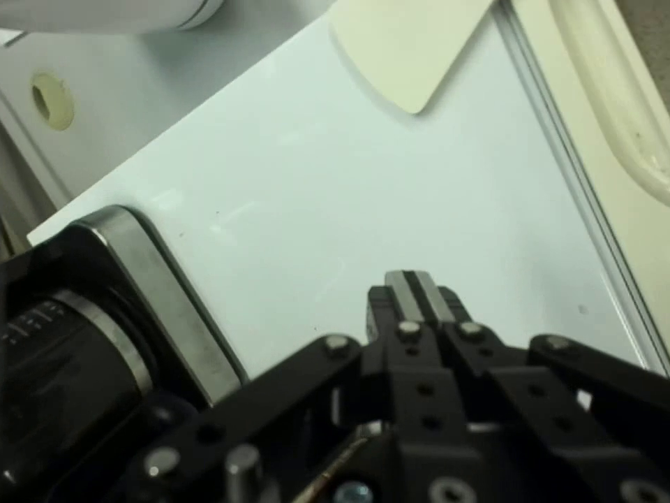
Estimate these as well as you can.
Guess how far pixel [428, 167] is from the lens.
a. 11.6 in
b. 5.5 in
a.

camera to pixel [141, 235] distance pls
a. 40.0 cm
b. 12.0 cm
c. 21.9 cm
a.

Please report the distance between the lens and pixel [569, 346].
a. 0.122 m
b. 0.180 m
a.

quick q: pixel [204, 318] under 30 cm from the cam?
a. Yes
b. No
b.

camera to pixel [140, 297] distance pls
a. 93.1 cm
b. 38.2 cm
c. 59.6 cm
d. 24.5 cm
b.

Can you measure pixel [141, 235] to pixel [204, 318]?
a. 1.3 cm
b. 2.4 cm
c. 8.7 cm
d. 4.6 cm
c.

